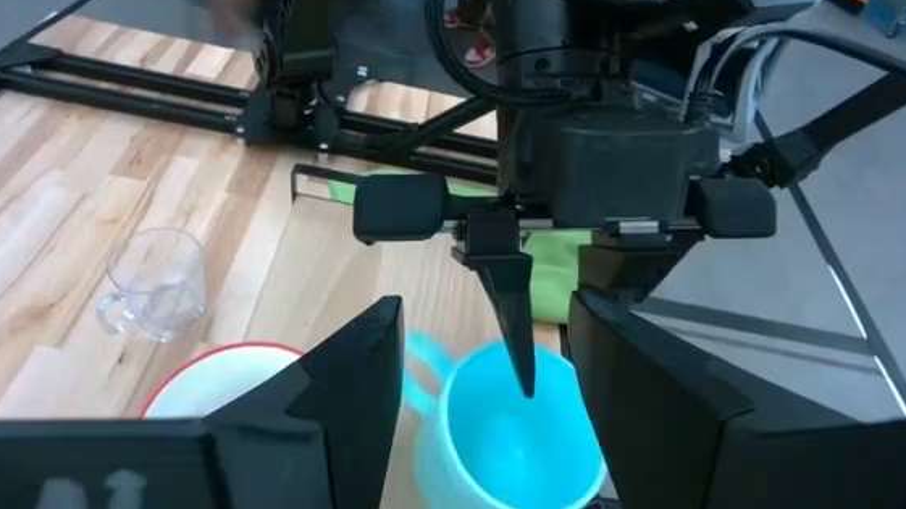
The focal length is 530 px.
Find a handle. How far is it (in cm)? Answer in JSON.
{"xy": [425, 349], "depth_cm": 36.9}
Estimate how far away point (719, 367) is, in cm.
7.1
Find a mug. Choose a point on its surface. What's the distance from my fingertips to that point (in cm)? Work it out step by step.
Where the fingertips would meet: at (485, 316), depth ≈ 11.0 cm
Mug: at (157, 267), depth ≈ 53.3 cm
Ahead = object depth - fingertip depth = 53.3 - 11.0 = 42.3 cm
Right of the fingertips ≈ -29.6 cm
Down from the fingertips ≈ 2.5 cm
Distance = √(ahead² + right² + down²) = √(42.3² + (-29.6)² + 2.5²) = 51.7 cm
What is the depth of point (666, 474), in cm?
7.0
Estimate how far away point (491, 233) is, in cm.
22.5
